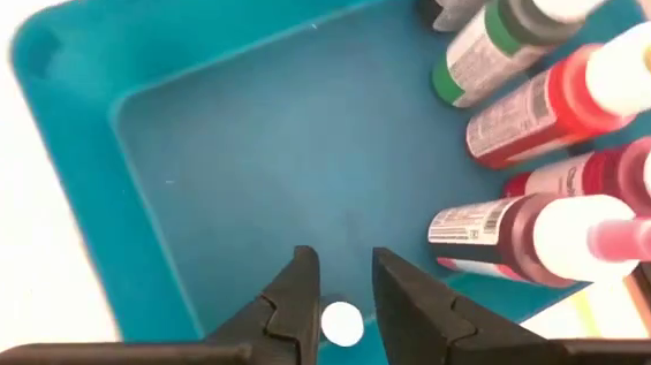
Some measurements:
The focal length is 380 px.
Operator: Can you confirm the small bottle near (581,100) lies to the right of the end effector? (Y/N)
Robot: Y
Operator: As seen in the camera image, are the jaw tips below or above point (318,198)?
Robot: below
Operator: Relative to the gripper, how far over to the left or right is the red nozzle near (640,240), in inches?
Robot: right by 3.2 inches
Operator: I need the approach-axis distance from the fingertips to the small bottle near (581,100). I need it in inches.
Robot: approx. 2.0 inches
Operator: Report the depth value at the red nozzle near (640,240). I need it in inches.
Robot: approx. 4.1 inches
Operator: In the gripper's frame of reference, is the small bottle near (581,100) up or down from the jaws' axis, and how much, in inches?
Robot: up by 1.6 inches
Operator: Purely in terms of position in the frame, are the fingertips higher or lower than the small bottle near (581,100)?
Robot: lower
